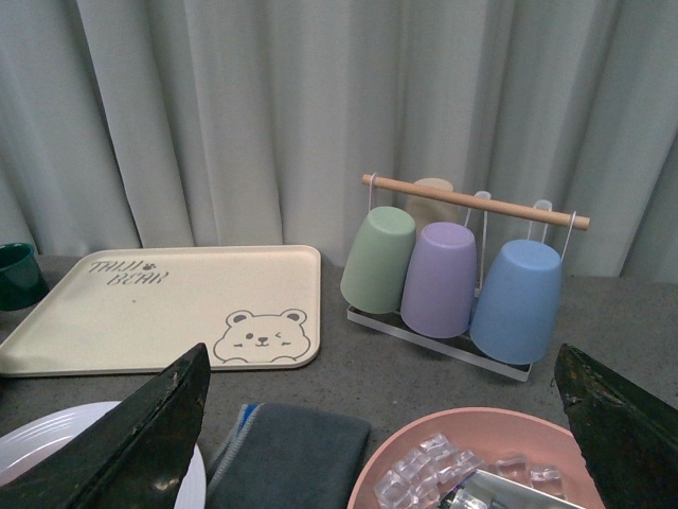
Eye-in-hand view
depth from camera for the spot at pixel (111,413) 3.0 inches
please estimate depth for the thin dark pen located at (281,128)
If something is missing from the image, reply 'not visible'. not visible
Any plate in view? yes
